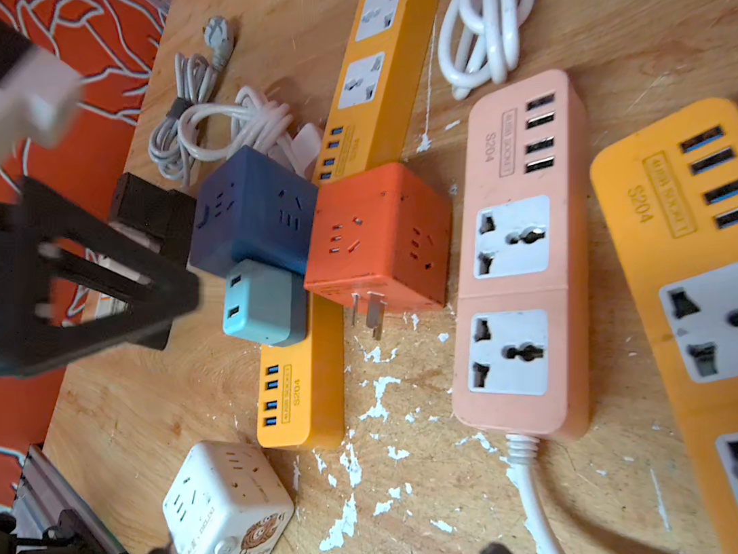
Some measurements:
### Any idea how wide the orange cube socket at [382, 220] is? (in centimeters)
7.7

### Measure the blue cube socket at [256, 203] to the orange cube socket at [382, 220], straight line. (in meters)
0.079

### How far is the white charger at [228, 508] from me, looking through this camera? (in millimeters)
262

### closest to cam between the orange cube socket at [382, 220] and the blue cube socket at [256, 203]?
orange cube socket

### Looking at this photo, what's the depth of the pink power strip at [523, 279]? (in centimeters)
20.0

